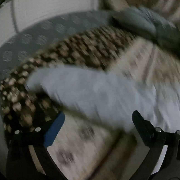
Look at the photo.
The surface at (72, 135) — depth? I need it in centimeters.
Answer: Approximately 21.1 centimeters.
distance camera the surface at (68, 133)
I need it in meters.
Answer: Approximately 0.214 meters.
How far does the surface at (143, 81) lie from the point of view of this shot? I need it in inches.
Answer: Approximately 11.9 inches.
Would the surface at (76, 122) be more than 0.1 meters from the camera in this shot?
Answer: Yes.
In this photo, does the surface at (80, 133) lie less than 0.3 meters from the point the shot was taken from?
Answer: Yes.
